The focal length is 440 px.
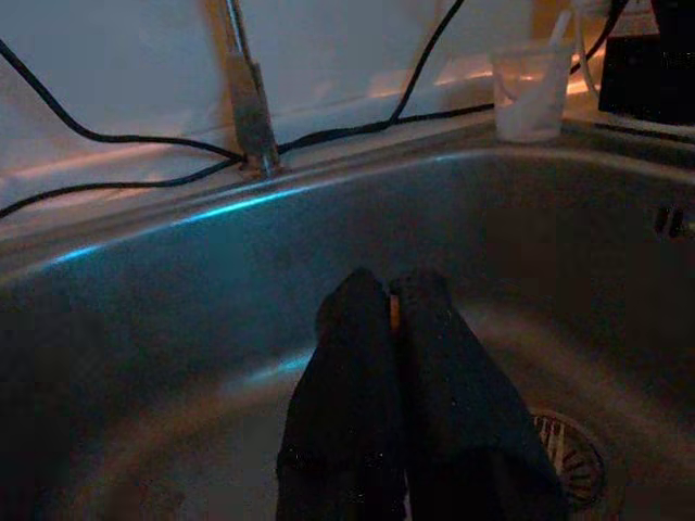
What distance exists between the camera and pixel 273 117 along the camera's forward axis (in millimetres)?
423

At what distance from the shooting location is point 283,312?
38.0cm

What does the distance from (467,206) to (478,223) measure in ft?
0.060

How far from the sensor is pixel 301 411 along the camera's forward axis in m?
0.064

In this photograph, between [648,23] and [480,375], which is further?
[648,23]

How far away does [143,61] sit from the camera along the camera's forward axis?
35.3 centimetres

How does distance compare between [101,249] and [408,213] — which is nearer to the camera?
[101,249]

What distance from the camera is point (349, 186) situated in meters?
0.366

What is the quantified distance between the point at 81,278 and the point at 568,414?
1.271 feet

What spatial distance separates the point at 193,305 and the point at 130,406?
94 mm

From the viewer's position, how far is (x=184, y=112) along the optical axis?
38.1cm

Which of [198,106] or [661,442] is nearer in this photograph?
[661,442]

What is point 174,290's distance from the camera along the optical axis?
337 mm

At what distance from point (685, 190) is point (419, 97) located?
267mm

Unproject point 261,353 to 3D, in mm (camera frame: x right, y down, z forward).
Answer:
(-78, 79, 386)

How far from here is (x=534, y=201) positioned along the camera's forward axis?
37.1cm

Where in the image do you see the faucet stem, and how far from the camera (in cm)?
(247, 98), 32.6 cm

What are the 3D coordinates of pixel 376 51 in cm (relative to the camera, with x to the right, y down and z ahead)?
(2.7, -21.2, 43.2)
